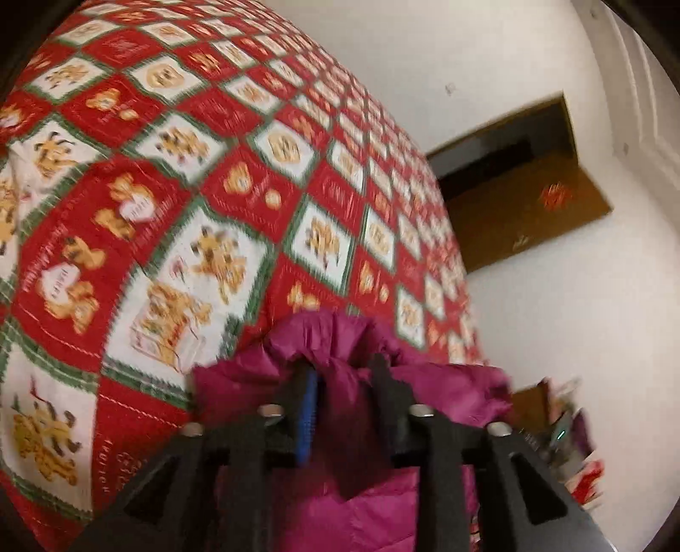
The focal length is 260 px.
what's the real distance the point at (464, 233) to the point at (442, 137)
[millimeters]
approx. 957 mm
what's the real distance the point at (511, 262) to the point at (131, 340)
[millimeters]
approx. 2453 mm
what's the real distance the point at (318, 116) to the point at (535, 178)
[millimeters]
approx. 2573 mm
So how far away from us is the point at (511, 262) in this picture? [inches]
approx. 76 in
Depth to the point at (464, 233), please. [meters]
approx. 2.32 m
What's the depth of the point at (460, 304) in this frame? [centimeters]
approx. 65 cm
